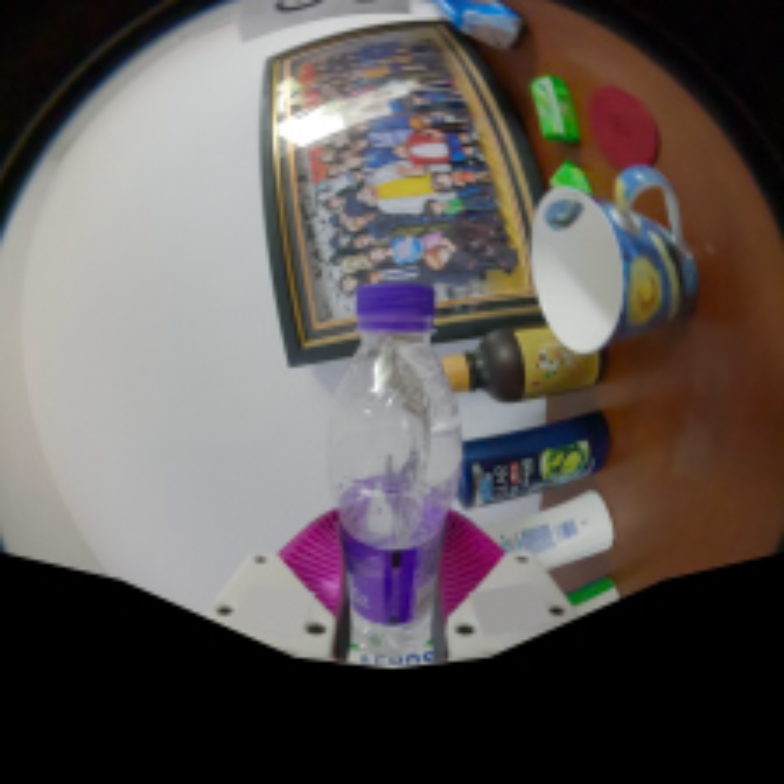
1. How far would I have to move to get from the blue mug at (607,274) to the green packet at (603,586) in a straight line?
33.1 cm
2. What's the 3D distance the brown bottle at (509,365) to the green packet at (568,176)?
19.7 cm
